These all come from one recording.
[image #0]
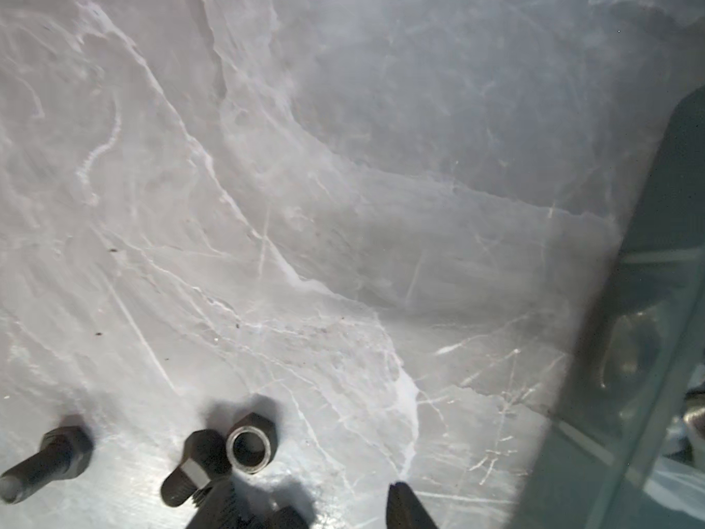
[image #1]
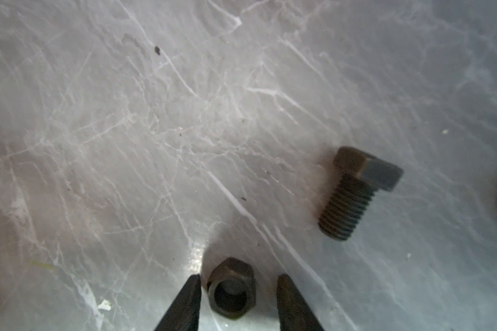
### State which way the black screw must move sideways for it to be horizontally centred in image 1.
left

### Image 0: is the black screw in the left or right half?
left

